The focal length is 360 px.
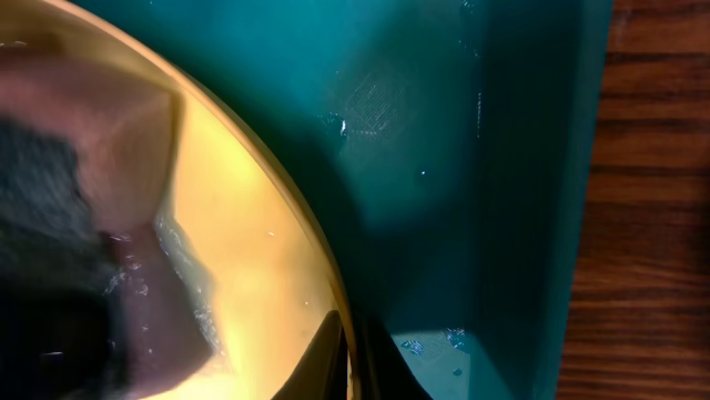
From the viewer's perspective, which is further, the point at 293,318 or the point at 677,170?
the point at 293,318

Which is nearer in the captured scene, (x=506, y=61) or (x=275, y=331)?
(x=506, y=61)

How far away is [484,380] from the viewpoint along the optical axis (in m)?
0.094

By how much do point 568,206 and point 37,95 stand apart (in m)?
0.117

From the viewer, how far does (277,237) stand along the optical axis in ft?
0.298

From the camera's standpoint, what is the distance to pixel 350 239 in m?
0.089

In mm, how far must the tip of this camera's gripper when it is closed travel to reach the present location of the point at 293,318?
16

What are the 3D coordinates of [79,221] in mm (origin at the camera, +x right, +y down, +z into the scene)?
(-65, 6, 86)

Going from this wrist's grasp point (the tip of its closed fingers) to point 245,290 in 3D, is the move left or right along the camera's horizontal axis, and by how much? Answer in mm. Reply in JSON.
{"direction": "left", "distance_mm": 29}

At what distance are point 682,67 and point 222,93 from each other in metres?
0.093

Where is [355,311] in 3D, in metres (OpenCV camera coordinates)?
(0.001, 0.030, 0.095)

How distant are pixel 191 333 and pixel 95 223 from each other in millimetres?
40

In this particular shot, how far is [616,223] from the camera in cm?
7.6

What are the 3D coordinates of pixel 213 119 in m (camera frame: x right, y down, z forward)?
(-0.033, -0.019, 0.085)

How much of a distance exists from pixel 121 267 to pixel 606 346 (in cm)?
12.3

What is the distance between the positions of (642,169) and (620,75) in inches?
0.78

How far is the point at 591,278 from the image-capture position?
0.081 metres

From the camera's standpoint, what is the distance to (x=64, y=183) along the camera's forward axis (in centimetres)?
8.2

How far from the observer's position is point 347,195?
3.38 inches

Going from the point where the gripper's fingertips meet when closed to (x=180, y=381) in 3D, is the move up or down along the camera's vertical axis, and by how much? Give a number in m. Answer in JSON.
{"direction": "down", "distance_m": 0.020}

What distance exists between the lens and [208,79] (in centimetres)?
8.4

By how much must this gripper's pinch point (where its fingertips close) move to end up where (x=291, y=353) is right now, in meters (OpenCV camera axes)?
(-0.017, 0.009, 0.008)

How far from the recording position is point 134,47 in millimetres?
83

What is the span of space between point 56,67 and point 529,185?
111 mm
